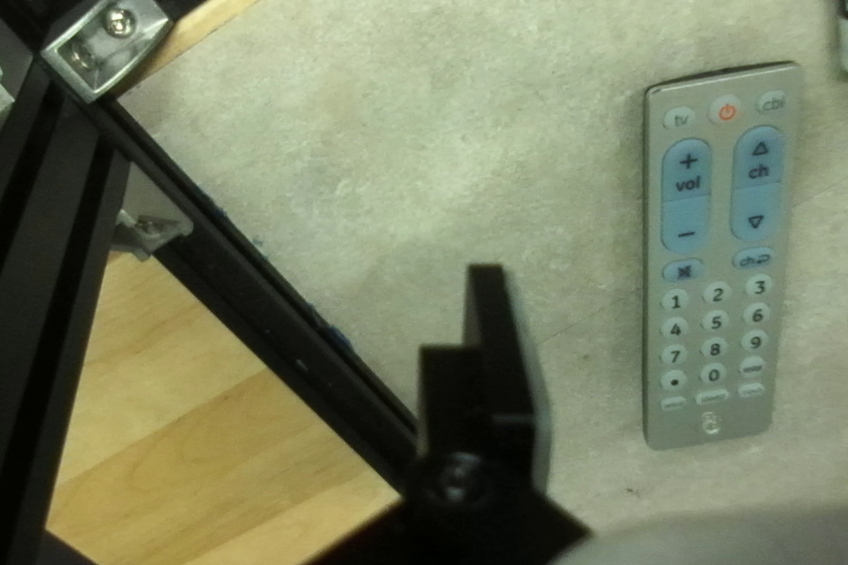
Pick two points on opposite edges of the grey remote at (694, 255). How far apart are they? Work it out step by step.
True size ~ 4.8 cm
Edges: (644, 255), (785, 256)
Size in the image = sqrt((785 - 644)**2 + (256 - 255)**2) = 141 px
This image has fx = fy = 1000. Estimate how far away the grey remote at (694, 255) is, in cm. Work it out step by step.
Distance from the camera = focal length * true size / size in the image = 1000 * 4.8 / 141 = 34.0 cm
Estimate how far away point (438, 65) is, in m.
0.31
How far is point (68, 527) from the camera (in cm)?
42.1
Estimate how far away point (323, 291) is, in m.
0.36
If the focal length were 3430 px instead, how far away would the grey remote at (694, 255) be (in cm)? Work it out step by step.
Distance from the camera = focal length * true size / size in the image = 3430 * 4.8 / 141 = 116.8 cm
